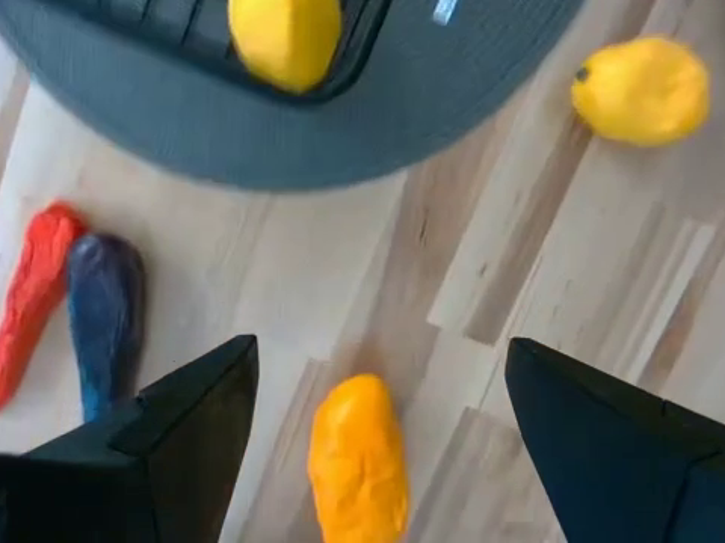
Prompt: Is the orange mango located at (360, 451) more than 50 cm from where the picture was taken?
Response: nope

